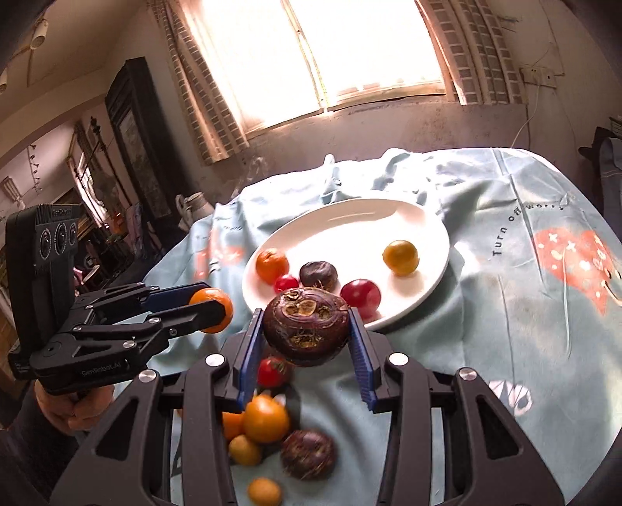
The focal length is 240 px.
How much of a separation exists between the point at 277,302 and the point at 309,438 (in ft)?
0.37

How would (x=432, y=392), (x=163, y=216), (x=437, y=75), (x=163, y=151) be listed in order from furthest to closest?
(x=163, y=216)
(x=163, y=151)
(x=437, y=75)
(x=432, y=392)

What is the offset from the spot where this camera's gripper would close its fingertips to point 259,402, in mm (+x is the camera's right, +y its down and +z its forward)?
(-39, 81, 32)

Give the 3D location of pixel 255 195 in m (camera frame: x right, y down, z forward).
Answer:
(-0.150, -0.166, 0.654)

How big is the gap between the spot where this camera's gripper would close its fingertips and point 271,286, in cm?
18.2

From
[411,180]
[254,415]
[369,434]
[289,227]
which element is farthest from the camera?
[411,180]

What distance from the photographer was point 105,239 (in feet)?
8.90

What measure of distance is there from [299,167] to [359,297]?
3.577 ft

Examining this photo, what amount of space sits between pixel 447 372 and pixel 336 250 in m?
0.22

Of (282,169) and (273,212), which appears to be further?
(282,169)

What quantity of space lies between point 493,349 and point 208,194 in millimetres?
1721

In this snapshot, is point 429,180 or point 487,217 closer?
point 487,217

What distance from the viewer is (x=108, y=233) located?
257.8cm

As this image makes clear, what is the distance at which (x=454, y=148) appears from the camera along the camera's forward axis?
2.674ft

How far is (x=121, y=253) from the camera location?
2623 millimetres

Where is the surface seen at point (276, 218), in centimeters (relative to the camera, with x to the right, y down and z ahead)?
(-5.6, -6.3, 42.7)

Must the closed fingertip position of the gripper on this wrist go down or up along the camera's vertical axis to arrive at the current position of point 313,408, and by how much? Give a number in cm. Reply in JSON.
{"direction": "down", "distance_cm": 8.9}

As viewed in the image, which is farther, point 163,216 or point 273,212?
point 163,216

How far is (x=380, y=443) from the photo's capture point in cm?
12.0

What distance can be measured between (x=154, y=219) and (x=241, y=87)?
4.142 feet

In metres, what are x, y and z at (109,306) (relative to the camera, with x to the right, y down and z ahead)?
(-0.155, 0.041, 0.135)

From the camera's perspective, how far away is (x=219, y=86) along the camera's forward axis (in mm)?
942

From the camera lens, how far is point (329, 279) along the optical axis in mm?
258

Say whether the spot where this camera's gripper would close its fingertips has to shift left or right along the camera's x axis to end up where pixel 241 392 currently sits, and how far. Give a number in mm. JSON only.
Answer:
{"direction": "left", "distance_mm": 23}

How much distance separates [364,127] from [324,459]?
1.10 metres

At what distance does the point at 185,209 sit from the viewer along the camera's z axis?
1.10 m

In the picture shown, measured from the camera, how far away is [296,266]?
0.33 meters
